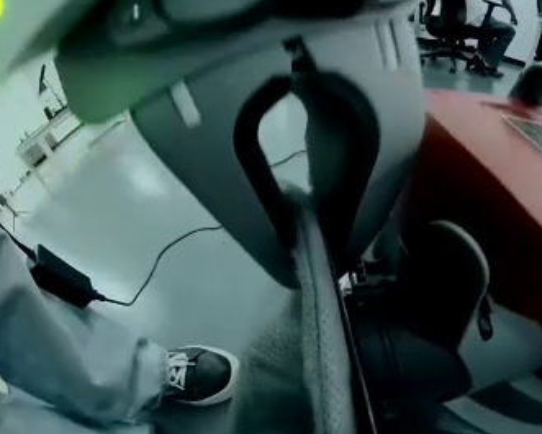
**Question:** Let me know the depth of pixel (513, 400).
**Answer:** 0.061 meters.

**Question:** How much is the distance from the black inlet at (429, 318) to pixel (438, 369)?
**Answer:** 0.021 meters.

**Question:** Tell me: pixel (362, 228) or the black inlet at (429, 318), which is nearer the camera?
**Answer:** The black inlet at (429, 318).

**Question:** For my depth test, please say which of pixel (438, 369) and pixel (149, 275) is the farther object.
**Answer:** Pixel (149, 275).

